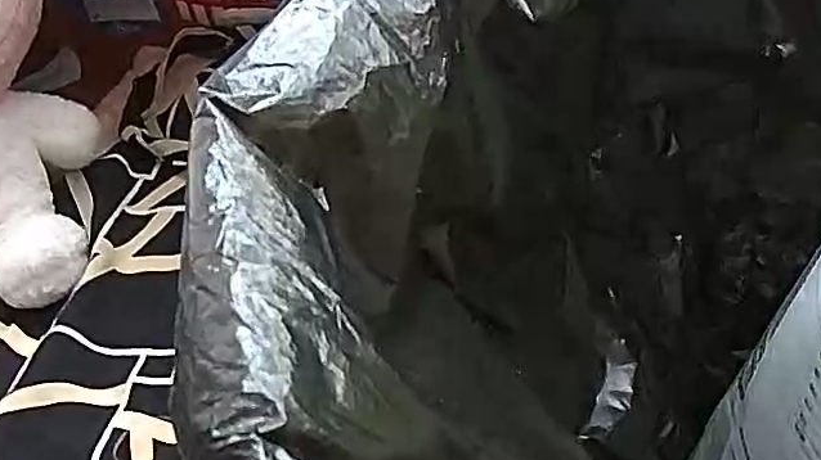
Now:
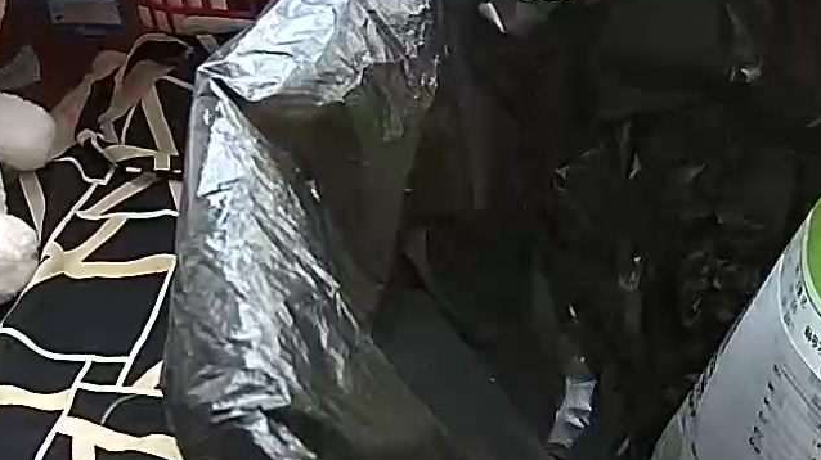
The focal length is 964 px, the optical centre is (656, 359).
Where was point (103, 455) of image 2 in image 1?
[161, 447]
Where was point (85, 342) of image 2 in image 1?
[139, 336]
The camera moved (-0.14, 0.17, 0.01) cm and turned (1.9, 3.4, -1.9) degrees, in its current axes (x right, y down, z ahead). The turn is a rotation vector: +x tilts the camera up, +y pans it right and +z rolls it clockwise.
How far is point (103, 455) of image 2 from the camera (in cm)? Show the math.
Same point in image 1: (161, 447)
Lens distortion: too large to triangulate
Estimated depth ≈ 33.5 cm
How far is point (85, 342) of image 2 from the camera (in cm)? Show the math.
Same point in image 1: (139, 336)
Lens distortion: too large to triangulate
Estimated depth ≈ 36.6 cm
